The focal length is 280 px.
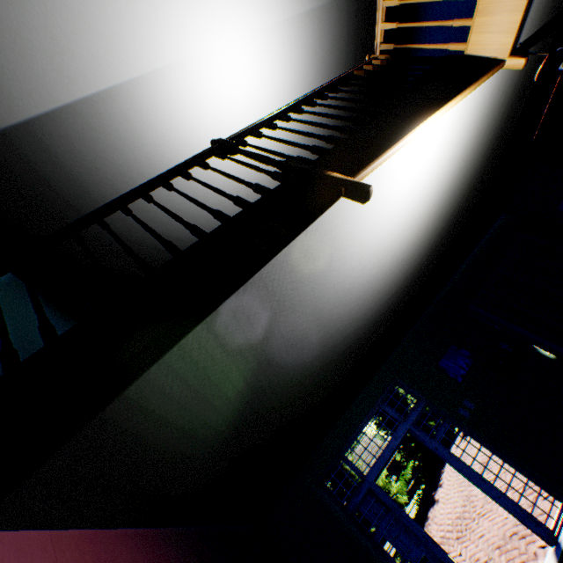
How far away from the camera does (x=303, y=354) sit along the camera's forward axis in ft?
8.72

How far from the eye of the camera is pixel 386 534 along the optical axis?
5.09 metres

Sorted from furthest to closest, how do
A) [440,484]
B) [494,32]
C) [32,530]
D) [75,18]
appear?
[440,484], [75,18], [494,32], [32,530]

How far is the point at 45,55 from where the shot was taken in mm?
3002

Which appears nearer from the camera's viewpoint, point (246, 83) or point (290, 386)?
point (290, 386)

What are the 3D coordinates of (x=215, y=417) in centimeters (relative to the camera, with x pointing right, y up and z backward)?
(-48, -99, -206)

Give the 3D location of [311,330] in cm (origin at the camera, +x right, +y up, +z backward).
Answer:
(27, -44, -253)

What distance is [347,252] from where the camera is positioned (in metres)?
2.30

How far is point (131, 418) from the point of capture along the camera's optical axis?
1.45 m

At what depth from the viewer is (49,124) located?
129 inches

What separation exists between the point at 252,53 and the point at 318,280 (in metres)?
4.39

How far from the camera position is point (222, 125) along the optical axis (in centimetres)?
472

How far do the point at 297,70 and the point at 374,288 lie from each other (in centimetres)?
455

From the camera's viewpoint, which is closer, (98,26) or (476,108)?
(476,108)

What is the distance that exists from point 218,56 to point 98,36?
1.60 meters

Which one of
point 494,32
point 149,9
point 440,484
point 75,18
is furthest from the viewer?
point 440,484

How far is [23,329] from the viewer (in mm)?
2785

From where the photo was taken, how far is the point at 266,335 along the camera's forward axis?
2.01 metres

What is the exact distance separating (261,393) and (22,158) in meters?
3.78

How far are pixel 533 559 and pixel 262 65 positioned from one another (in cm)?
908

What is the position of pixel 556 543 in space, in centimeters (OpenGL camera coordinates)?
(389, -370, -398)

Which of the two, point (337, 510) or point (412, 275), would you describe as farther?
point (337, 510)

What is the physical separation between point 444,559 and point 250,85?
7893mm
